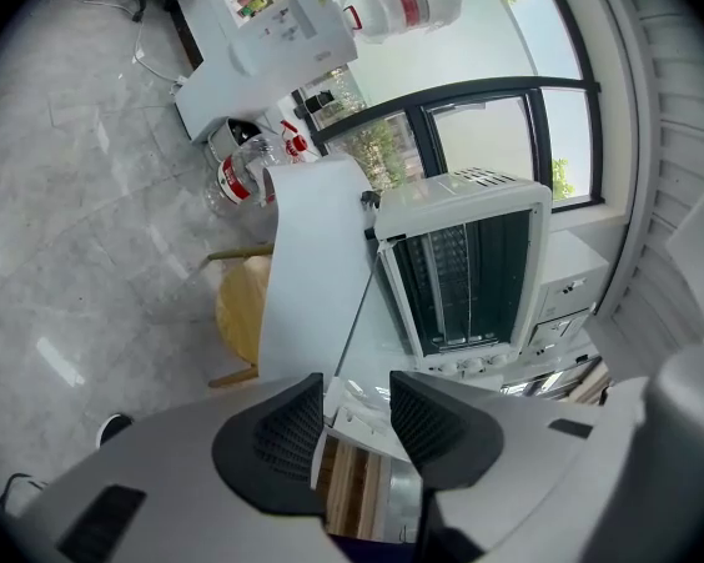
how far is it point (493, 186) to the wooden stool seen at (245, 311)
(Unit: cm) Round it. Leave out the unit.
65

how far point (512, 235) from point (321, 326)
(Unit: cm) Round it. Leave out the unit.
34

What is the distance between point (236, 151) and point (281, 358), measured point to point (cm)? Round it. Leave out the unit.
88

Report the depth value at point (306, 296). (Unit: cm) Round it. Leave out the unit.
14

